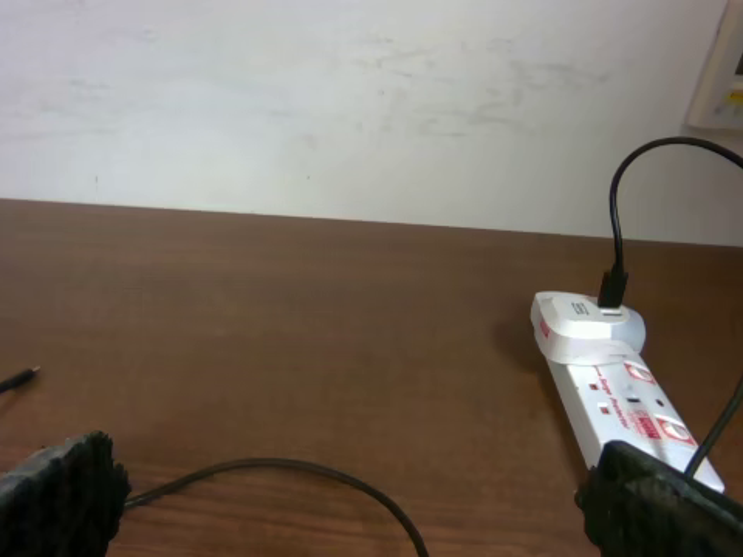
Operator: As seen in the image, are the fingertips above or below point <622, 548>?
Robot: In the image, the fingertips are above point <622, 548>.
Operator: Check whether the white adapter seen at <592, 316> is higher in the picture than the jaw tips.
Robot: Yes.
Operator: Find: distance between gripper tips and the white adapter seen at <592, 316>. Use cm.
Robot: 30.6 centimeters away.
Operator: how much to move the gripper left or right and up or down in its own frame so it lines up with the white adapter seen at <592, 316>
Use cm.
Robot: Go 16.3 centimeters to the right and 10.1 centimeters down.
